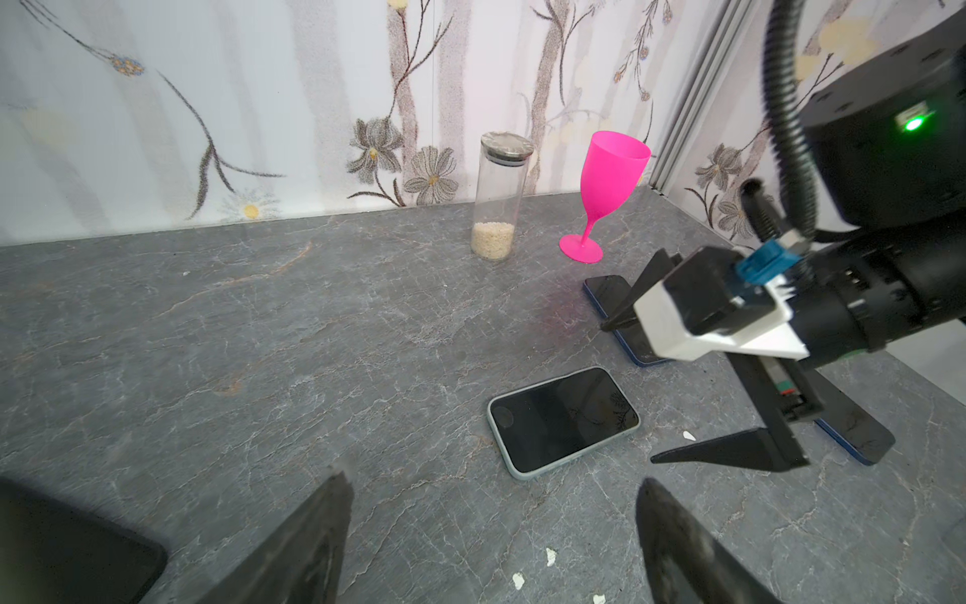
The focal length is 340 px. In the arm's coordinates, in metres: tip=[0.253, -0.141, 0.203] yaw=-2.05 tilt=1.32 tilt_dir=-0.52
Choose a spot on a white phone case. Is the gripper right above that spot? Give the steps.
White phone case: at (555, 464)
Spot straight below the gripper: below the image
Offset right in the image ≈ 0.088 m
Offset up in the image ≈ 0.096 m
Image right, in the arm's axes = (cos(yaw), sin(yaw)) = (cos(-2.05), sin(-2.05)) = (-0.461, -0.887)
Image up, in the arm's axes = (-sin(yaw), cos(yaw)) = (0.887, -0.461)
Move = offset right · image right + offset up · image up = 0.088 · (-0.461, -0.887) + 0.096 · (0.887, -0.461) = (0.045, -0.122) m
Goal = tip + move = (0.253, -0.141) + (0.045, -0.122) = (0.298, -0.263) m
Length of the move = √(0.045² + (-0.122)²) = 0.130 m
Lined up (within 0.02 m)? 0.130 ≥ 0.02, so no
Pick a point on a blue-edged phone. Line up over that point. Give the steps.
Blue-edged phone: at (609, 290)
Spot straight below the gripper: below the image
Offset right in the image ≈ 0.201 m
Offset up in the image ≈ 0.333 m
Image right, in the arm's axes = (cos(yaw), sin(yaw)) = (cos(-2.05), sin(-2.05)) = (-0.461, -0.887)
Image up, in the arm's axes = (-sin(yaw), cos(yaw)) = (0.887, -0.461)
Move = offset right · image right + offset up · image up = 0.201 · (-0.461, -0.887) + 0.333 · (0.887, -0.461) = (0.203, -0.332) m
Goal = tip + move = (0.253, -0.141) + (0.203, -0.332) = (0.456, -0.473) m
Length of the move = √(0.203² + (-0.332)²) = 0.389 m
Lined up before the move (within 0.02 m)? 0.389 ≥ 0.02, so no
